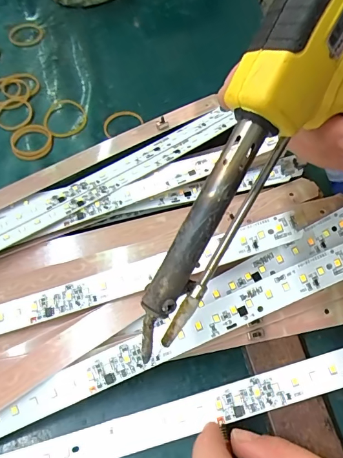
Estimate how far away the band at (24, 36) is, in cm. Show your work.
Opposite edges: (8, 38), (45, 31)
Physical span: about 3.6 cm
Span in pixels = sqrt((45 - 8)^2 + (38 - 31)^2) = 38 px
Focal length: about 390 px
Depth = focal length * physical span / span in pixels = 390 * 3.6 / 38 = 36.9 cm
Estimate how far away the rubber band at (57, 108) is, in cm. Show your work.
Opposite edges: (43, 118), (87, 118)
Physical span: about 3.6 cm
Span in pixels = 87 - 43 = 44 px
Depth = focal length * physical span / span in pixels = 390 * 3.6 / 44 = 31.9 cm
